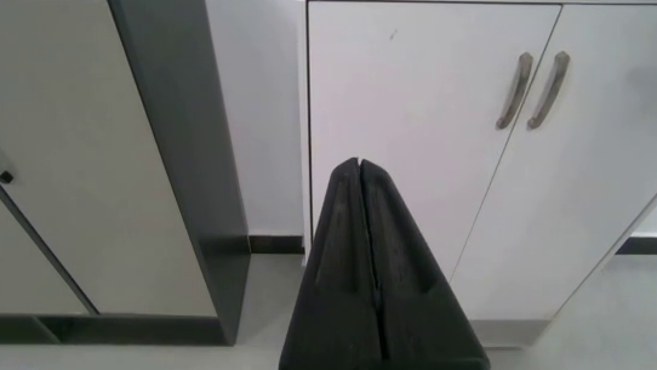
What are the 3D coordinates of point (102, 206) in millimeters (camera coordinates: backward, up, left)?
(-573, -32, 330)

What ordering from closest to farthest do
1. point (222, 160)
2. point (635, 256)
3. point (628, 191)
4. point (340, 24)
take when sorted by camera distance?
point (340, 24), point (628, 191), point (222, 160), point (635, 256)

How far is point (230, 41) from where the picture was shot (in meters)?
0.682

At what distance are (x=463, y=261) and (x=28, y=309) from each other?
83.2 cm

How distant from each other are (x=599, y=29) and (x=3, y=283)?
38.26 inches

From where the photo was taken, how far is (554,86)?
0.430 metres

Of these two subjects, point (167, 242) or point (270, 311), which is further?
point (270, 311)

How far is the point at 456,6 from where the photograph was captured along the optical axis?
380 mm

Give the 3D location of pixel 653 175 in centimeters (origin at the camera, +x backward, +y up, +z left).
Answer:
(-52.3, 1.3, -43.3)

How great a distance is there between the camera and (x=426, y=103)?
45.0cm

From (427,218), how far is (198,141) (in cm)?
37.4

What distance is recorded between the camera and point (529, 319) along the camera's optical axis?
793 mm

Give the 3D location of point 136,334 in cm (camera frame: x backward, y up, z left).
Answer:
(-87.6, -33.5, 43.1)

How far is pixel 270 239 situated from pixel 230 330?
25.8 centimetres

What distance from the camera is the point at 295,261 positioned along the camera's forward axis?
3.423ft

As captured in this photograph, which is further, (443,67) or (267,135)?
(267,135)

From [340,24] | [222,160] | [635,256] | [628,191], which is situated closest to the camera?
[340,24]

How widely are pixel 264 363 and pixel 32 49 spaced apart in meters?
0.713

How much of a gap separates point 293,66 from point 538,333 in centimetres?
74.0

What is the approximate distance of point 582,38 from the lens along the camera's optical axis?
0.400m

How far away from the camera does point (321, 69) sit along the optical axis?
16.61 inches

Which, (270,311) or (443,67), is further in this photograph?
(270,311)

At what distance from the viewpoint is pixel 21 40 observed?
16.01 inches
